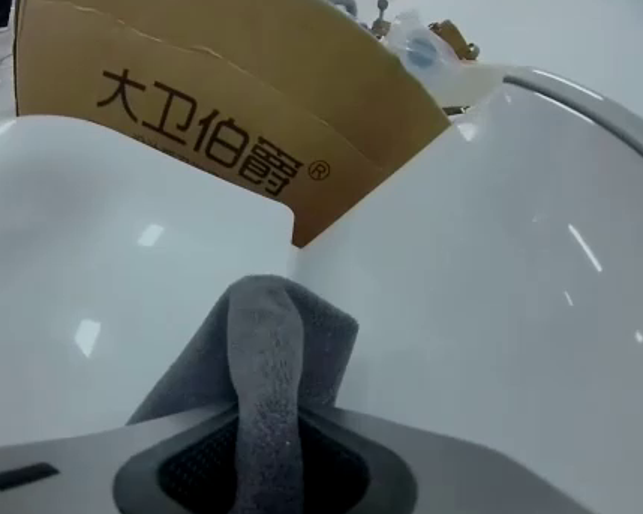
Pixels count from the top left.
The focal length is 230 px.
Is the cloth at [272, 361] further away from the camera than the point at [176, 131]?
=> no
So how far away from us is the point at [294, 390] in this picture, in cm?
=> 8.7 cm
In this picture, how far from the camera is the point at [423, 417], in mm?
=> 100 mm
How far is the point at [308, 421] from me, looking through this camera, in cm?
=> 7.4 cm
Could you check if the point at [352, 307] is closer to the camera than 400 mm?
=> yes
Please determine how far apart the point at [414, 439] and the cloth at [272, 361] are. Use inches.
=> 2.5 in
